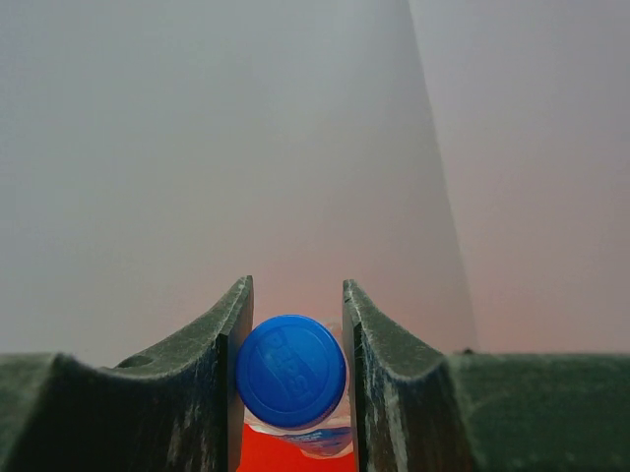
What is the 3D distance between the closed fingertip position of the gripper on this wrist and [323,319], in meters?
0.50

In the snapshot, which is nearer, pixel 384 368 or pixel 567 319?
pixel 384 368

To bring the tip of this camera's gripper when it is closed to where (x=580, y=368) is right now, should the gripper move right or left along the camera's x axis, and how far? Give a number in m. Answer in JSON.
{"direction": "right", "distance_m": 0.029}

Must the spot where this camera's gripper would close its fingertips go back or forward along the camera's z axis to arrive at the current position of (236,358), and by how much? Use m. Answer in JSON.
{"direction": "back", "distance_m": 0.047}

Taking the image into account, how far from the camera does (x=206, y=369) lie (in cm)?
7.9

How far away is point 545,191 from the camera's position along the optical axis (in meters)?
0.49

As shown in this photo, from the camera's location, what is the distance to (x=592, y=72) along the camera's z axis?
40.7 cm

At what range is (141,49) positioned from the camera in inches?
19.06

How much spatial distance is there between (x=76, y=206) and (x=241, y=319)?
47.9 cm

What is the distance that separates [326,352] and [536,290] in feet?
1.78

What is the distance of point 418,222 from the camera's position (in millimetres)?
654

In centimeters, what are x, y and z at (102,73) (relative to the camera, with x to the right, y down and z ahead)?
(-27.0, -20.8, 47.7)

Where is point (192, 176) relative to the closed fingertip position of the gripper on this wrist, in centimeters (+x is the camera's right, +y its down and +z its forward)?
(-16.5, -10.4, 37.5)

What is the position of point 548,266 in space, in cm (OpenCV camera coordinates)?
(30.9, 3.8, 51.1)

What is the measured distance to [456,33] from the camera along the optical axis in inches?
21.58

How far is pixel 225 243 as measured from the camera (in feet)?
1.84

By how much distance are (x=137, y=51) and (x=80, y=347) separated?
1.338 ft

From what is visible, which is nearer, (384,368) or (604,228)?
(384,368)

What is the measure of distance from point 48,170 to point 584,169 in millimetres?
638

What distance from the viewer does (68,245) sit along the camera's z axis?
0.49 metres

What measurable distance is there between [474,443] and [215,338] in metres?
0.07

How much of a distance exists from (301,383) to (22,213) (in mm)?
522

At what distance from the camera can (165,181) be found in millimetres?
515

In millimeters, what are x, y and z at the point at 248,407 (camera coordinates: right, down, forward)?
(-18, 44, 100)

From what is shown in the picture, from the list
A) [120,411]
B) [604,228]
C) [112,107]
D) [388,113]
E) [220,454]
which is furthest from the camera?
[388,113]

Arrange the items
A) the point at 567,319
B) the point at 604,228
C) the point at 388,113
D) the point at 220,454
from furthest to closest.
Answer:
the point at 388,113 → the point at 567,319 → the point at 604,228 → the point at 220,454

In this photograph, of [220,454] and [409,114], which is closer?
[220,454]
